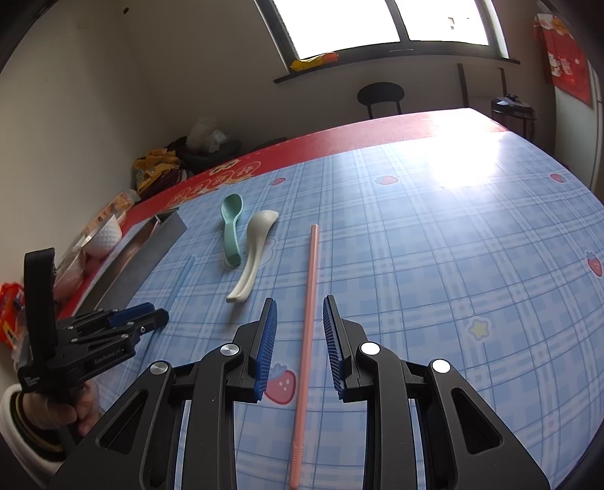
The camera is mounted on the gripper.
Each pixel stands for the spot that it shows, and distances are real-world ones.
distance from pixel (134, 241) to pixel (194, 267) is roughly 18.8 centimetres
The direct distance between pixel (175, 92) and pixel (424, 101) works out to 144.5 centimetres.
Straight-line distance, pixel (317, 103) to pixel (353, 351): 128.3 centimetres.
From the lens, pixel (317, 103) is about 106.0 centimetres away.
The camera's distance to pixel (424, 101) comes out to 93.7 centimetres.
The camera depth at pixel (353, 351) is 7.7 centimetres.
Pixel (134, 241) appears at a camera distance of 35.0 centimetres.
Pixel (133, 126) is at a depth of 93.2 centimetres.
